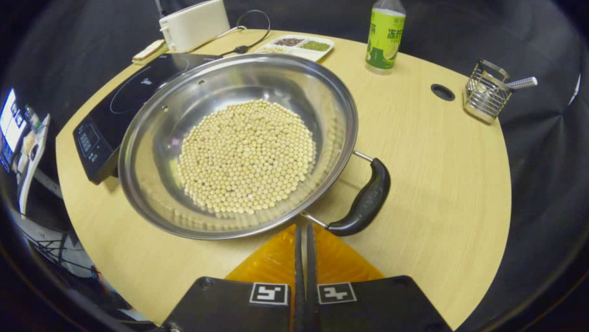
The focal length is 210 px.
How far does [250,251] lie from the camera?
189 mm

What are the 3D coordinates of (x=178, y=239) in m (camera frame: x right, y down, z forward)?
(-0.133, 0.099, 0.197)

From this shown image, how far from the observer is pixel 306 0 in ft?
1.478

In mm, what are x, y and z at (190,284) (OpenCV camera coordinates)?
(-112, 148, 166)

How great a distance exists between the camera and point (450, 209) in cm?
18.8

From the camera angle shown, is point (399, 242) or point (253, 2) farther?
point (253, 2)

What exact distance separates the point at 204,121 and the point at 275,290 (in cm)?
25.5

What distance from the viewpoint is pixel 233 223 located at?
0.176 m

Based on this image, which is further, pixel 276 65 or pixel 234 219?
pixel 276 65

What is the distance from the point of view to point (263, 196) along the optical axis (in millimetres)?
208

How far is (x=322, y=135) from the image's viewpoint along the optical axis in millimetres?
220

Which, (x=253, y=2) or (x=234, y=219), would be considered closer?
(x=234, y=219)

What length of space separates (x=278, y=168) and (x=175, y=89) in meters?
0.191

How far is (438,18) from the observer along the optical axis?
31.2 cm

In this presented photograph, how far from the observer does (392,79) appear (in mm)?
336

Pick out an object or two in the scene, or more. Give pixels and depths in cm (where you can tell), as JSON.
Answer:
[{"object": "worktop", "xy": [434, 168], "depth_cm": 22.1}, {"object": "black handle", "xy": [364, 204]}, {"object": "steel pot", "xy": [238, 146], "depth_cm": 24.0}, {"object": "cooktop", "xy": [126, 103]}]

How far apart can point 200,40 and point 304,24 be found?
351mm

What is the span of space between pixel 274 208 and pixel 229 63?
0.224 meters
